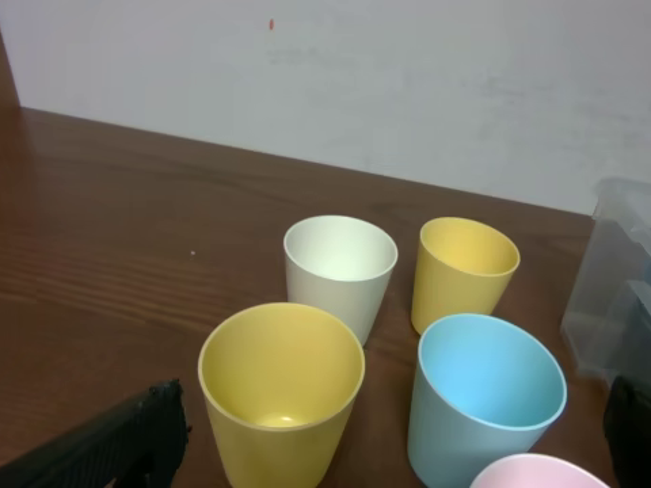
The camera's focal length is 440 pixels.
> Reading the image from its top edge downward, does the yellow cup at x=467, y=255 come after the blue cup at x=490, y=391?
no
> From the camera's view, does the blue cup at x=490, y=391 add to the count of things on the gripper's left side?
no
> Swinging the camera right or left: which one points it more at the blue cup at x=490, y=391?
right
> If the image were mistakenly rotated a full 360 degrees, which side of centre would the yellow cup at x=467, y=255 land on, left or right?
right
